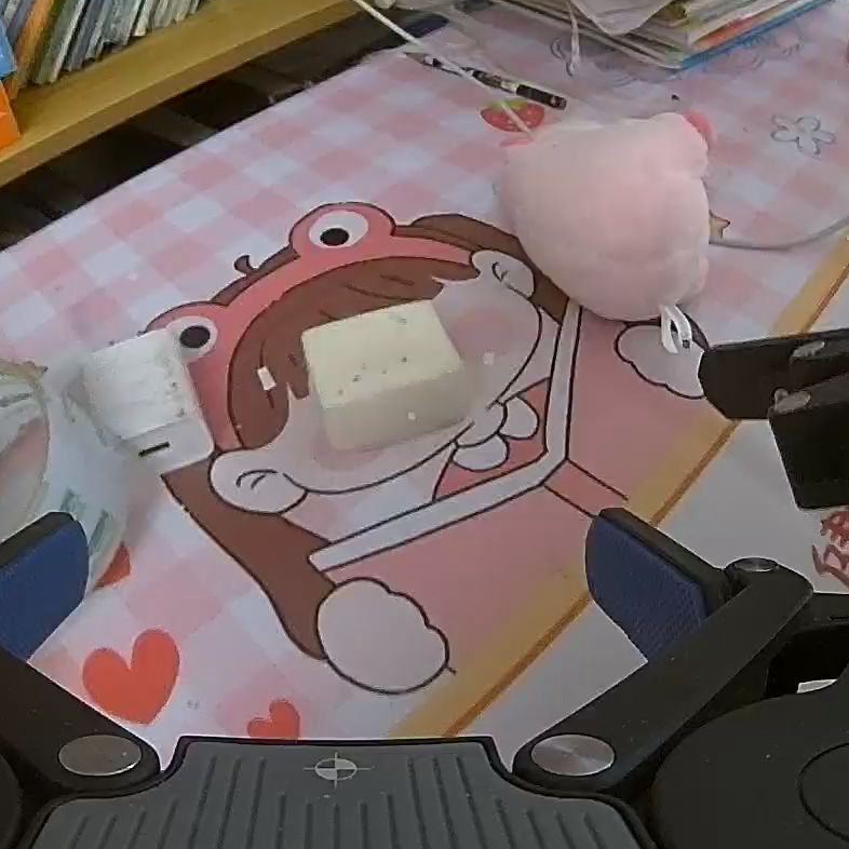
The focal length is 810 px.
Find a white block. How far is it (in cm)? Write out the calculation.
Location: (388, 376)
Opposite edges: (314, 397), (458, 354)
Size in the image = √((458 - 314)² + (397 - 354)²) = 150 px
Physical size ≈ 5.3 cm
Distance from the camera = focal length · physical size / size in the image = 810 · 5.3 / 150 = 28.6 cm
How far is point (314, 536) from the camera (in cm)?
27.3
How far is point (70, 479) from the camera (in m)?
0.236
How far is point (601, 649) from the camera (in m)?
0.227
